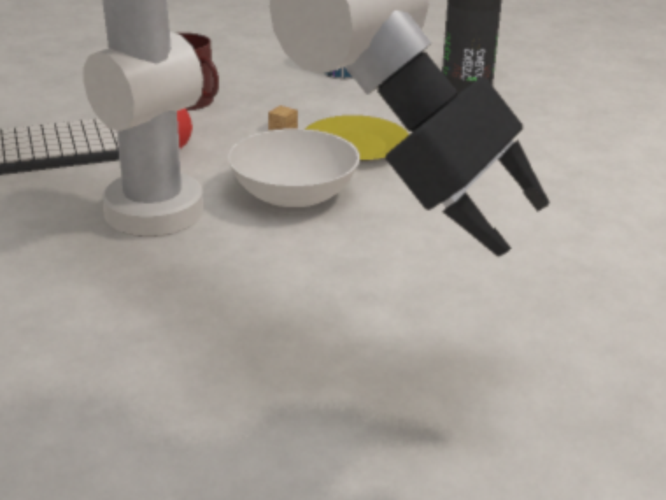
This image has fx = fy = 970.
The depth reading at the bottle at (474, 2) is 1.51 meters.
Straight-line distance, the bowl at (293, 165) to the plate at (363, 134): 0.17 meters.
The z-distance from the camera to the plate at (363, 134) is 1.47 meters.
